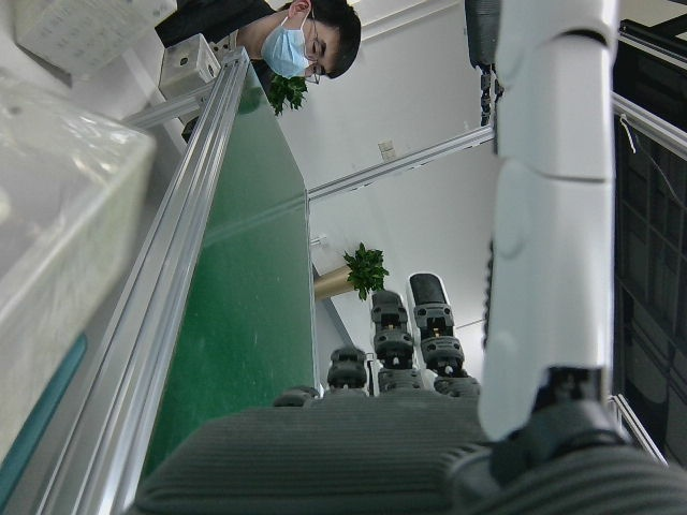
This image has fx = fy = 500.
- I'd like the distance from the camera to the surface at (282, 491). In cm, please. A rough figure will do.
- about 7 cm
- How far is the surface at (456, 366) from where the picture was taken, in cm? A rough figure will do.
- about 22 cm
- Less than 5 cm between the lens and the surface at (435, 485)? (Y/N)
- N
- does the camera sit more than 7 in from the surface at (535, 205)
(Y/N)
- N
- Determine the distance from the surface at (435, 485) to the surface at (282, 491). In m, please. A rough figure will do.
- about 0.02 m
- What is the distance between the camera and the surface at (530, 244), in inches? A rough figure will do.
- about 3 in
